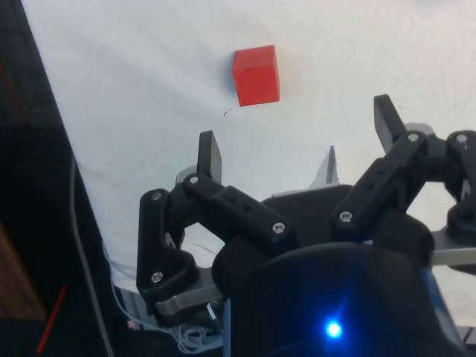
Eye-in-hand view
the cube at pixel (255, 65) physical width (meters): 0.05
measured depth of the cube at pixel (255, 65) (meters): 0.52
